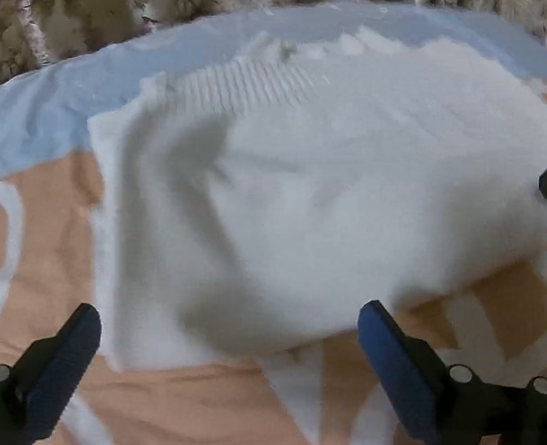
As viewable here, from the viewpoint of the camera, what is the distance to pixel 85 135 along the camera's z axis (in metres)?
0.260

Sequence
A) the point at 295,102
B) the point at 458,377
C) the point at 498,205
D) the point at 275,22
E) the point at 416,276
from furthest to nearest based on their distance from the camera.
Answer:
the point at 275,22 → the point at 295,102 → the point at 498,205 → the point at 416,276 → the point at 458,377

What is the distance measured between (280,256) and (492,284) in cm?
13.1

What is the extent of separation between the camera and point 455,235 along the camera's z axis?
0.185 metres

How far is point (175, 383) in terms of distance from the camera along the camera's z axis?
14.4cm

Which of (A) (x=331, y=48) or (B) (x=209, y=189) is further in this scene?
(A) (x=331, y=48)

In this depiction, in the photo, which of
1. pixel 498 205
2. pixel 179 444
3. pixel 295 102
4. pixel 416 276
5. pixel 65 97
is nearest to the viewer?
pixel 179 444

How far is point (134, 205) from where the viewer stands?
15.4 centimetres

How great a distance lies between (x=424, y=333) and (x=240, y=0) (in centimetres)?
65.8

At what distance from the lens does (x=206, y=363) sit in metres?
0.148

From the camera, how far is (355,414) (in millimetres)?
133

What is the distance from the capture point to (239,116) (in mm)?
245

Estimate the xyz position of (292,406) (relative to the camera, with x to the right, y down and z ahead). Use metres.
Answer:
(0.011, 0.083, 0.136)

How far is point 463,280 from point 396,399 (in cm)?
11.2

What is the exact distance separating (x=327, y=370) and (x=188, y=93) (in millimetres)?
231

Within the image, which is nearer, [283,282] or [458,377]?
[458,377]

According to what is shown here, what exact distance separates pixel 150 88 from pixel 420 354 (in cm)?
27.3

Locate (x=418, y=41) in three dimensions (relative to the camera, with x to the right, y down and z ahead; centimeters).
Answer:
(19.1, -22.2, 35.3)

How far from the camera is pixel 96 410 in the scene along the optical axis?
0.132m

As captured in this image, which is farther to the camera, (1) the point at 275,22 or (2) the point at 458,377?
(1) the point at 275,22

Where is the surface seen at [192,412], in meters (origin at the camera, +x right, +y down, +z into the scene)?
(-0.035, 0.089, 0.135)

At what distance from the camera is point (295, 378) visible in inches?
5.73

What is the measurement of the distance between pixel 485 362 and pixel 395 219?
0.100 metres
